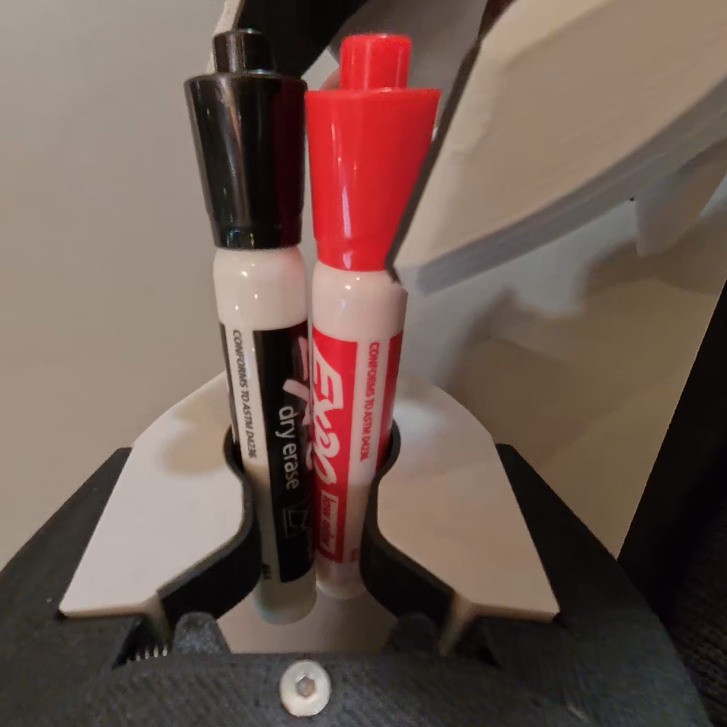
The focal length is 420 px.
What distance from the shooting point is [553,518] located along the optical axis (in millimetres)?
79

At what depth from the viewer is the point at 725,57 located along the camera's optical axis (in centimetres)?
4.4

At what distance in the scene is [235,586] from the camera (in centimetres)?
6.8

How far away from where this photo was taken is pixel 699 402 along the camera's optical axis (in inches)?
7.59

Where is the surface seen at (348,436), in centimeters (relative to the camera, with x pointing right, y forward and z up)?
(-0.4, 8.4, -1.6)

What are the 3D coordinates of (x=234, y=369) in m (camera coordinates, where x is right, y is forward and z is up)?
(-0.026, 0.079, -0.002)

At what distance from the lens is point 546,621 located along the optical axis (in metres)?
0.06

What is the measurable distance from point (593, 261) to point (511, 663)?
182mm

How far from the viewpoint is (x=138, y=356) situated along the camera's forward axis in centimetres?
17.4

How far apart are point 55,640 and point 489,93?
0.09m

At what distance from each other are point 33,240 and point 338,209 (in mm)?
200

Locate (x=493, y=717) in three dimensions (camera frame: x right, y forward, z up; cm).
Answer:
(1.4, 4.6, -4.0)

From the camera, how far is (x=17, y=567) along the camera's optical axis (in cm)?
5.8

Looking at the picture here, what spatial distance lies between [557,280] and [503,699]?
17.6 centimetres

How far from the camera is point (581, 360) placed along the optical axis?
185mm

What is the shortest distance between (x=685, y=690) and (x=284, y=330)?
7.6cm

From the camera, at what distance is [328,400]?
0.08 m
